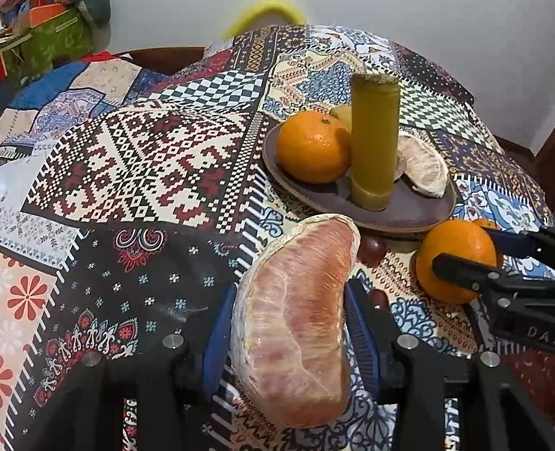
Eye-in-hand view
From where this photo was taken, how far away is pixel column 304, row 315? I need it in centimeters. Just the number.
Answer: 10.1
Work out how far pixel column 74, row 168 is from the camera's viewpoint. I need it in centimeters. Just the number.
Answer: 22.6
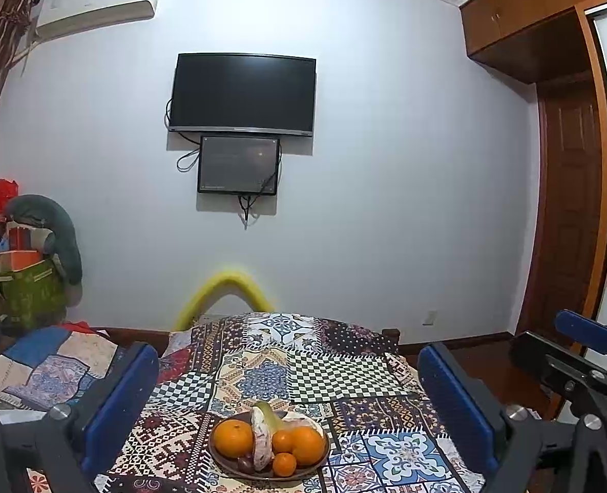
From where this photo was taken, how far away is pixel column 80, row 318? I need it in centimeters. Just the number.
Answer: 151.1
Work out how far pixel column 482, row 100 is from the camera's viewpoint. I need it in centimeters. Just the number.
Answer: 172.8
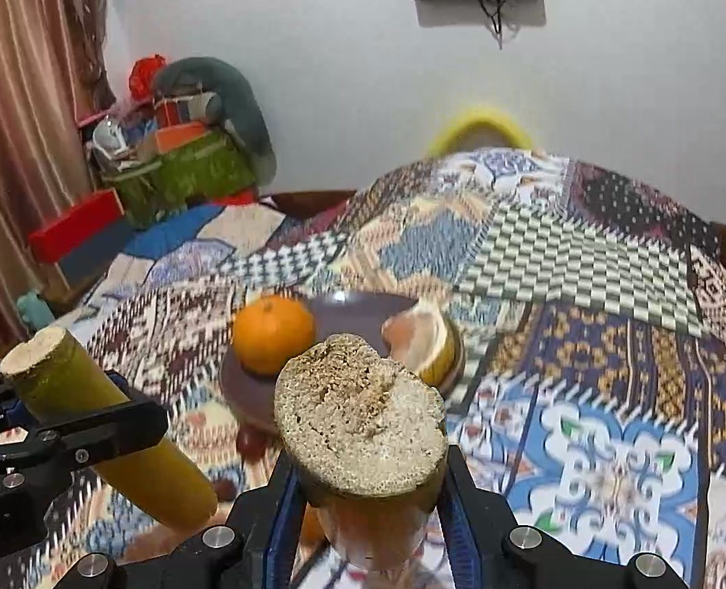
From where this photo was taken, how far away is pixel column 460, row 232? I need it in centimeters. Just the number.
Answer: 48.7
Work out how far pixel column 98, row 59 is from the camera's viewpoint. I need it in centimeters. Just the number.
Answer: 157.7
